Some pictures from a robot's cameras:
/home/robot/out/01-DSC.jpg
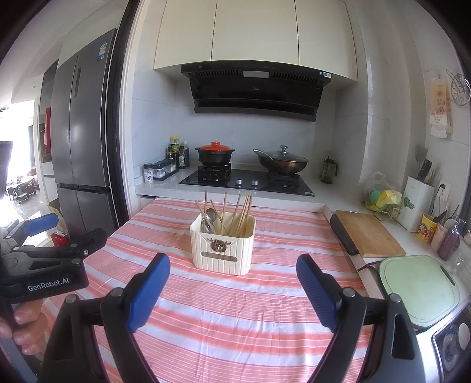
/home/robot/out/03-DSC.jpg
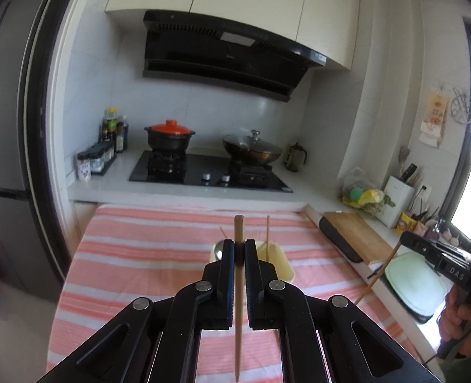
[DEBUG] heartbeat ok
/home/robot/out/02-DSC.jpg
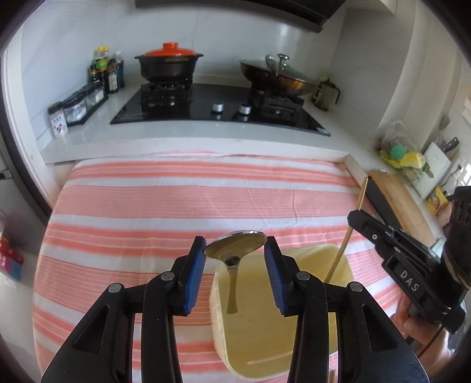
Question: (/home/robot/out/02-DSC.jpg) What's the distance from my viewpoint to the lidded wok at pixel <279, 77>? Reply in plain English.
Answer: Its depth is about 48.8 cm.

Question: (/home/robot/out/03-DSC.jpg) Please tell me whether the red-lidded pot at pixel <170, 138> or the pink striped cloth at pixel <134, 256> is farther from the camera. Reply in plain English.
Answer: The red-lidded pot is the more distant one.

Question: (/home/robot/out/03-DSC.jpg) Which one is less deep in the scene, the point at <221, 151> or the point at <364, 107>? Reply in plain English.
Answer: The point at <364, 107> is closer to the camera.

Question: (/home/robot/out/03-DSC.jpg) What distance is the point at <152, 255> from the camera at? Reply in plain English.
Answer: It's roughly 50.0 cm from the lens.

